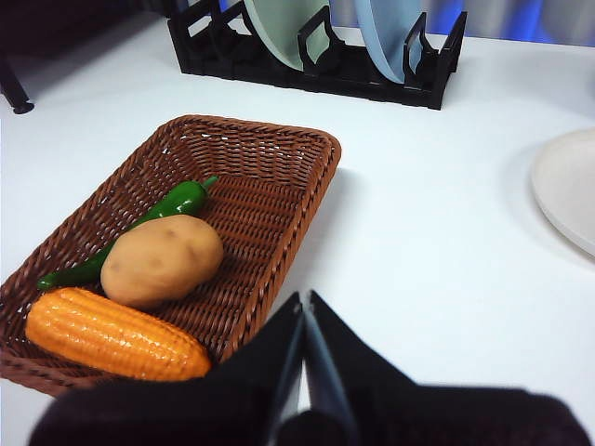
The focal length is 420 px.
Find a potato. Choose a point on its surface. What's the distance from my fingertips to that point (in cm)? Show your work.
Where the fingertips would meet: pixel (308, 322), depth ~ 12.3 cm
Potato: pixel (158, 260), depth ~ 30.0 cm
Ahead = object depth - fingertip depth = 30.0 - 12.3 = 17.7 cm
Right of the fingertips ~ -10.5 cm
Down from the fingertips ~ -0.2 cm
Total distance = sqrt(ahead**2 + right**2 + down**2) = sqrt(17.7**2 + (-10.5)**2 + (-0.2)**2) = 20.6 cm
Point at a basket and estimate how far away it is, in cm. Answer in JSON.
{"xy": [273, 169], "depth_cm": 42.8}
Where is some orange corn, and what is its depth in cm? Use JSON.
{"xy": [72, 322], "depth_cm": 28.0}
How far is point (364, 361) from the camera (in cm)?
8.7
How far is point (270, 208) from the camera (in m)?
0.409
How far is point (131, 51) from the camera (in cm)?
73.5
